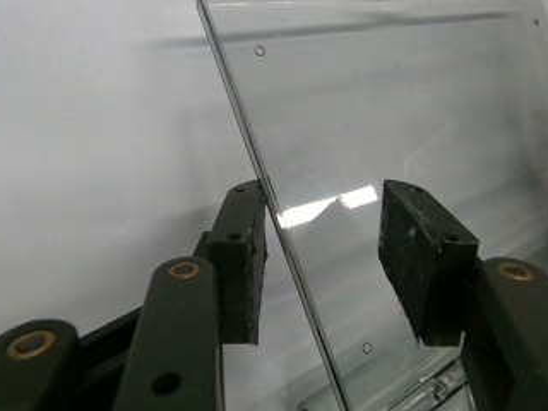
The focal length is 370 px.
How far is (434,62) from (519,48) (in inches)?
2.70

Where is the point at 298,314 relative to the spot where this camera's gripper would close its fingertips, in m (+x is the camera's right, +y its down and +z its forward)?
(-0.006, 0.035, 0.015)

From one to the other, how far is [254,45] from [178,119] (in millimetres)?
33

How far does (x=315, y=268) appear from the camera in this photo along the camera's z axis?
12.5 centimetres

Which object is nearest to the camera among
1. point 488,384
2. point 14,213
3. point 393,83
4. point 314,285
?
point 488,384

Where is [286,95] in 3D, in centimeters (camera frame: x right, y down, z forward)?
(0.4, -3.6, 12.0)

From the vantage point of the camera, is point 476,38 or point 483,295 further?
point 476,38

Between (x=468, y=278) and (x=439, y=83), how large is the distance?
0.120 m

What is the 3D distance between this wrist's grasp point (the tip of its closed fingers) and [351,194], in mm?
28

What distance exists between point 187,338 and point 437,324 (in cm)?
5.1

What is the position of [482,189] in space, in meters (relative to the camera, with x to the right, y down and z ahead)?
(0.099, -0.008, 0.173)

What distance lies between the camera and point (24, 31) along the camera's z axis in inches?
4.00

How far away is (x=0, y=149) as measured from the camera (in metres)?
0.098

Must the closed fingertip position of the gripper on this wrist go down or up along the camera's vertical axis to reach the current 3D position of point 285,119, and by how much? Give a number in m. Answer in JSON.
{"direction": "up", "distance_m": 0.030}

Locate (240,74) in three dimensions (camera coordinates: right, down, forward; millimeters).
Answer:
(-10, -39, 112)

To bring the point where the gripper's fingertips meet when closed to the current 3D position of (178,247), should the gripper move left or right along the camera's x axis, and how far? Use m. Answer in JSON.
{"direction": "left", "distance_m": 0.044}

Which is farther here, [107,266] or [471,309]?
[107,266]

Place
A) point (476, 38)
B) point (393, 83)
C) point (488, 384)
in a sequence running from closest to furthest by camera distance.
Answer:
1. point (488, 384)
2. point (393, 83)
3. point (476, 38)

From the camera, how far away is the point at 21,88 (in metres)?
0.100

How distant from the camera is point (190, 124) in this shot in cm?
11.9

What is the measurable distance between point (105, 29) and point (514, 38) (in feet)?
0.642

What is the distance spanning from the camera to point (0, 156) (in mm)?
98

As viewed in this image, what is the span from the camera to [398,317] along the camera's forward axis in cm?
14.6

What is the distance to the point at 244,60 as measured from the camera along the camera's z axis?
0.112m

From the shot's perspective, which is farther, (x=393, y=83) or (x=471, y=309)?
(x=393, y=83)

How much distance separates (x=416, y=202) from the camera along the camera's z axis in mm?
84

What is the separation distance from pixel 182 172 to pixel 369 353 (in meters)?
0.093
